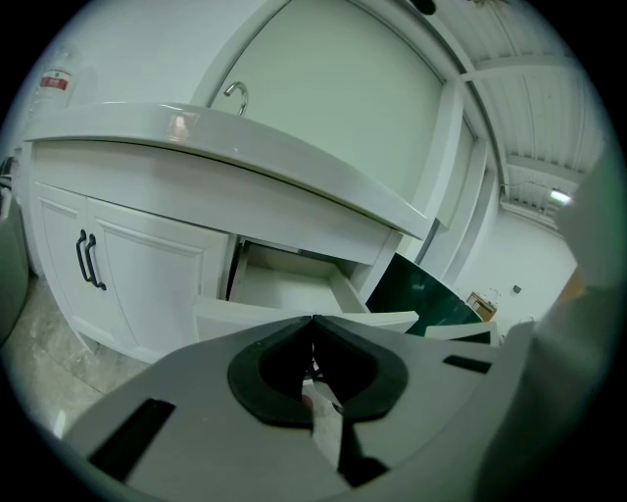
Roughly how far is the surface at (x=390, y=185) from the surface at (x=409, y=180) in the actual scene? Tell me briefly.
225 millimeters or so.
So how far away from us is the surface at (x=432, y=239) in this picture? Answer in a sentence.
That's 1596 millimeters.
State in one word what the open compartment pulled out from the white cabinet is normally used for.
Storage
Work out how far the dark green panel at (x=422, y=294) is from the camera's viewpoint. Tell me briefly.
Somewhere near 359 millimeters.
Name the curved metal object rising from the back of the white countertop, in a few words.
A faucet
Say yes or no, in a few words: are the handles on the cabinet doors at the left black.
Yes, they are black
